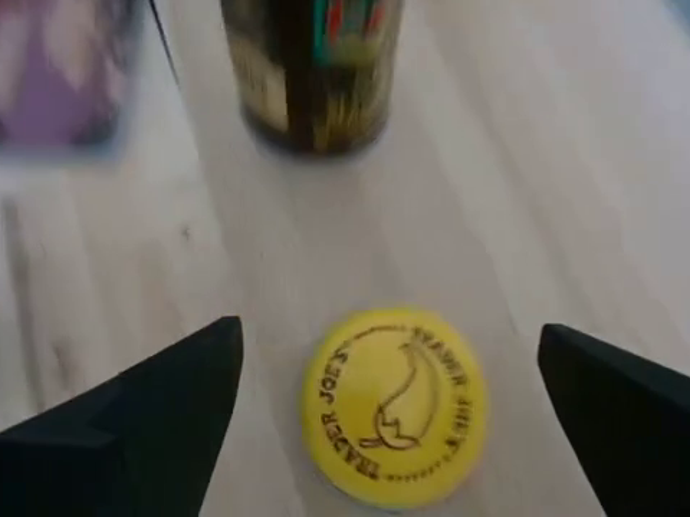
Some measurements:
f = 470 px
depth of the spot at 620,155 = 34 cm
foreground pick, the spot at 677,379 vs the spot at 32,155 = the spot at 677,379
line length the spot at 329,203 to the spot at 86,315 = 16 cm
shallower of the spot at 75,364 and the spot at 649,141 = the spot at 75,364
